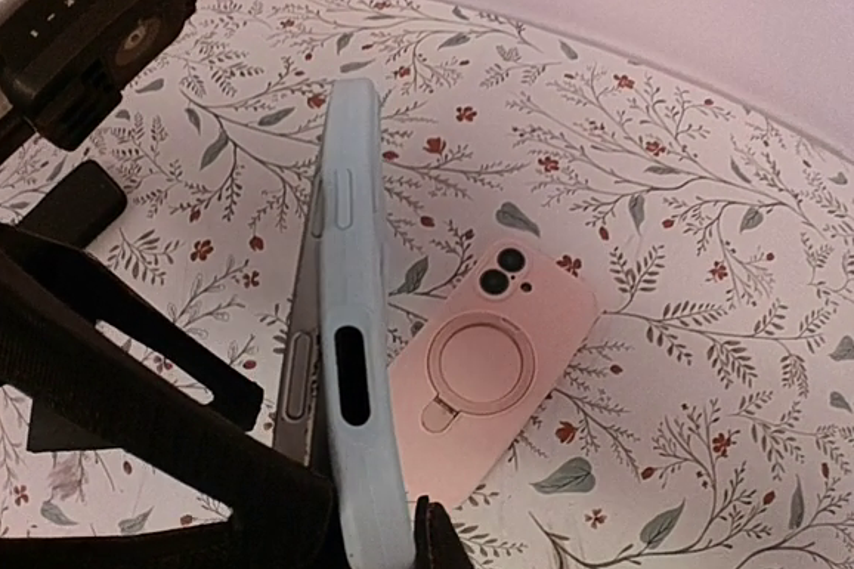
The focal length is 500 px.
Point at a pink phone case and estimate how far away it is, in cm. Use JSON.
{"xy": [472, 379], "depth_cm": 25.3}
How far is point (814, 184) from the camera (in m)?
0.306
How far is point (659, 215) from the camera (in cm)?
30.4
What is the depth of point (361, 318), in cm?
9.3
